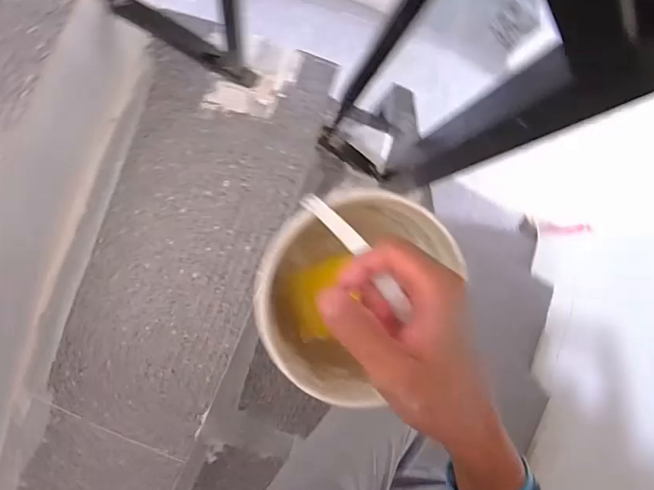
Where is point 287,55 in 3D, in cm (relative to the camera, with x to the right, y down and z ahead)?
(-4.4, -26.5, 63.7)

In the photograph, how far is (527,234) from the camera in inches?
81.70

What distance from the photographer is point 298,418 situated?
0.85 metres

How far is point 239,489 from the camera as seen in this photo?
2.718 feet

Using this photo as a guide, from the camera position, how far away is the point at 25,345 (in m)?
0.56

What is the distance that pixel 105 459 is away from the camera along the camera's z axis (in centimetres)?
59.3

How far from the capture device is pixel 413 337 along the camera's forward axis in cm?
24.2

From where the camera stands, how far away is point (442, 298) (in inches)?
9.68

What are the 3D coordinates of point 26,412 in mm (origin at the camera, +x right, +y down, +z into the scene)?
(-423, 249, 567)

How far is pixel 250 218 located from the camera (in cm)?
62.5

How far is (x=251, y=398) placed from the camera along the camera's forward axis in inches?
32.57

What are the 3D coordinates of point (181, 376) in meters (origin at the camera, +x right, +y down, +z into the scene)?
(-0.192, 0.179, 0.610)
